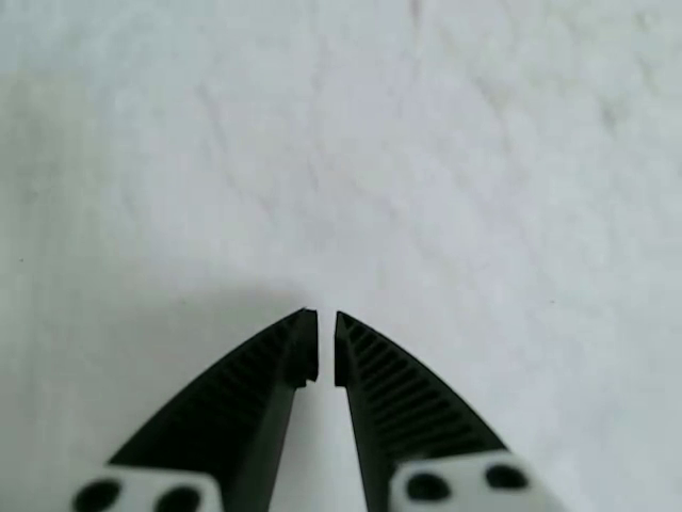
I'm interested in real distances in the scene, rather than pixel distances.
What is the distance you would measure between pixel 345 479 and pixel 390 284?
5.6cm

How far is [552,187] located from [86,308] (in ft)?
0.472

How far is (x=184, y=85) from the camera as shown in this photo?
15.3 cm

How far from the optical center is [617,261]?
14.0cm

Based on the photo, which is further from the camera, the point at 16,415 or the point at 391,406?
the point at 16,415

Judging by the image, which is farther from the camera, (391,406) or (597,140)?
(597,140)

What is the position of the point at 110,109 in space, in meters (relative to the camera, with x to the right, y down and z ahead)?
(-0.073, -0.046, 0.153)

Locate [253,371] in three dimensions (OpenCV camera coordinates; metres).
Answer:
(-0.019, 0.026, 0.106)

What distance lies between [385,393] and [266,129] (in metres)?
0.091

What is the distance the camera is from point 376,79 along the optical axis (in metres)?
0.151

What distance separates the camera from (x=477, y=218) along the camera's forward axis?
143 mm

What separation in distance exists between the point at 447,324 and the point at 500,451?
0.059 m

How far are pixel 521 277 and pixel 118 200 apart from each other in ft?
0.406

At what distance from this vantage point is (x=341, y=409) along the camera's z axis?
0.452ft

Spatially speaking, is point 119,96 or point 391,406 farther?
point 119,96

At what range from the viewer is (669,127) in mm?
145

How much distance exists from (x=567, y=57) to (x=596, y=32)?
12mm

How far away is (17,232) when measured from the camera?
0.149 metres

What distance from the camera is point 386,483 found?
79 millimetres

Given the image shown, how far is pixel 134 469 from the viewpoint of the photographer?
0.252 ft

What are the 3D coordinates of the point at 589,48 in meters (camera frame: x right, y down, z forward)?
(0.077, -0.064, 0.149)
